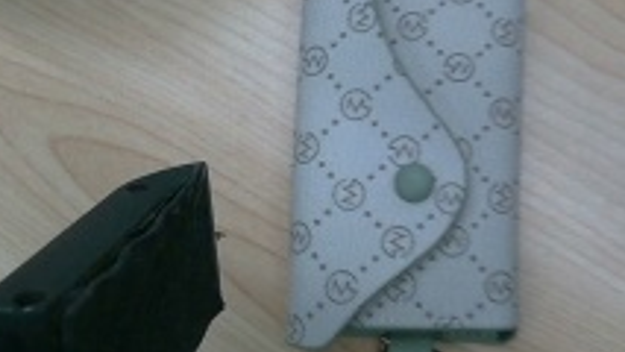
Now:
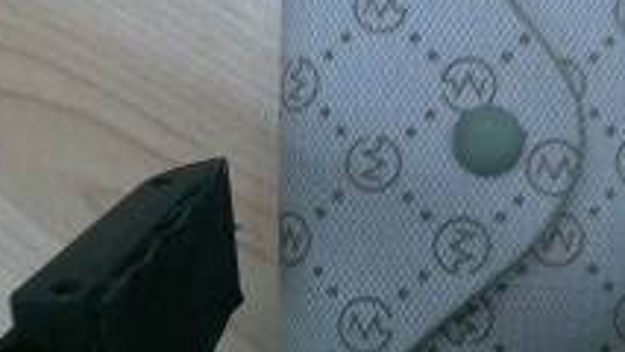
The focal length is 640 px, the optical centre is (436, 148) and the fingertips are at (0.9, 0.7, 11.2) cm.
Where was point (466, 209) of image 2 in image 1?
[400, 221]
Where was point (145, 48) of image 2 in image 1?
[203, 120]
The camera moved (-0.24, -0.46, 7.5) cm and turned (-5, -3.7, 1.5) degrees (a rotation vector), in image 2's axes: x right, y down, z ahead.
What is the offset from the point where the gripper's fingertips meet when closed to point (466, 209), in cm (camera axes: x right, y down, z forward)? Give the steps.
In image 1: (400, 221)
Lens distortion: small
With the camera's turn undone = (400, 221) rotated by (5, 3.7, -1.5) degrees = (443, 165)
Parallax in y = 165 − 209 = -44 px
Pixels from centre = 165 − 148 = 17 px
Depth = (focal length × move down − pixels from centre × move ahead) ÷ parallax = (640 × (-0.46) − 17 × 7.5) ÷ (-44) = (-294.4 − 127.5) ÷ (-44) = -421.9 ÷ (-44) = 9.6 cm
Right of the camera = (x − centre x) × depth ÷ focal length = (466 − 436) × 9.6 ÷ 640 = 0.5 cm
Down from the camera = (y − centre y) × depth ÷ focal length = (209 − 148) × 9.6 ÷ 640 = 0.9 cm
Offset = (right, down, depth) − fingertips = (0.5, 0.9, 9.6) − (0.9, 0.7, 11.2) = (-0.4, 0.2, -1.6) cm
Would the fingertips close on that exact spot? yes
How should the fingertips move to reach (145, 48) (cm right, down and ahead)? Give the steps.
In image 1: (203, 120)
Lens distortion: small
With the camera's turn undone = (203, 120) rotated by (5, 3.7, -1.5) degrees = (246, 70)
Parallax in x = 246 − 145 = 101 px
Pixels from centre = 246 − 436 = -190 px
Depth = (focal length × move right − pixels from centre × move ahead) ÷ parallax = (640 × (-0.24) − (-190) × 7.5) ÷ 101 = (-153.6 − (-1425)) ÷ 101 = 1271.4 ÷ 101 = 12.6 cm
Right of the camera = (x − centre x) × depth ÷ focal length = (145 − 436) × 12.6 ÷ 640 = -5.7 cm
Down from the camera = (y − centre y) × depth ÷ focal length = (48 − 148) × 12.6 ÷ 640 = -2.0 cm
Offset = (right, down, depth) − fingertips = (-5.7, -2.0, 12.6) − (0.9, 0.7, 11.2) = (-6.6, -2.7, 1.4) cm
Would the fingertips close on that exact spot? no
